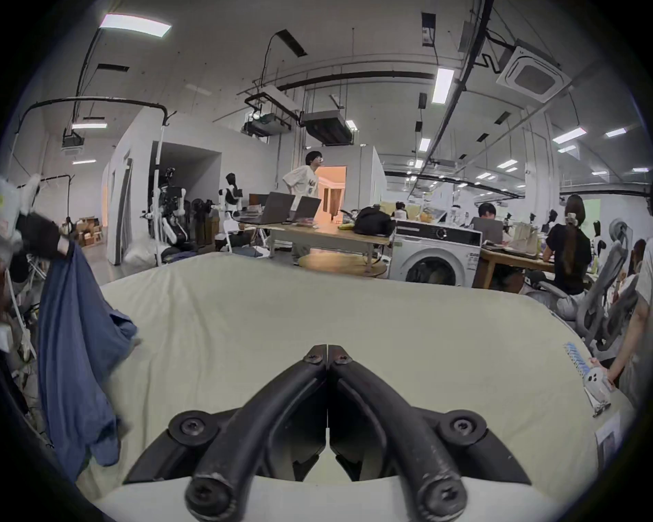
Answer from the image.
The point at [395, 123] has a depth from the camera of 6.16 meters.
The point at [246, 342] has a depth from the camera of 0.38 meters.
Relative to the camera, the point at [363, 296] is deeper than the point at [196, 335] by 0.32 meters.
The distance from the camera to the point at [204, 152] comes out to 3.70 meters.
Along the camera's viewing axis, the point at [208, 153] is 3.83 meters out.
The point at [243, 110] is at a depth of 4.36 meters.
